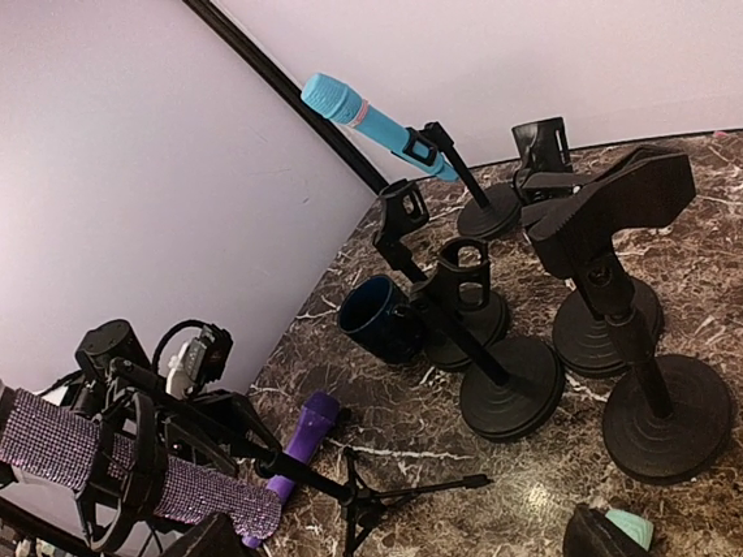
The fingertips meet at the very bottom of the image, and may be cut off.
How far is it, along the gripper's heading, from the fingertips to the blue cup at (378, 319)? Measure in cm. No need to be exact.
That'd be 39 centimeters.
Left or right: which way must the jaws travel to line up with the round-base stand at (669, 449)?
That's right.
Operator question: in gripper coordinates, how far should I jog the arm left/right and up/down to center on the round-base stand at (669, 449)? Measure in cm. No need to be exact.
Shift 20 centimeters right and 12 centimeters down.
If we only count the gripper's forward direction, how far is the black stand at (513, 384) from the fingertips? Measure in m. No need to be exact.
Estimated 0.28 meters.
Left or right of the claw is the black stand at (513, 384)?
I'm going with right.
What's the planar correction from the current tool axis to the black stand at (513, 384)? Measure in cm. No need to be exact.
Shift 10 centimeters right and 15 centimeters down.
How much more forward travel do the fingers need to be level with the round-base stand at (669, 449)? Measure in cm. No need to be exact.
Around 15 centimeters to go.
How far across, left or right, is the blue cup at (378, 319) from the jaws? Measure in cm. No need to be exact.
Probably 3 centimeters left.
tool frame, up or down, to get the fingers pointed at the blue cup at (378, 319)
You'd move down.
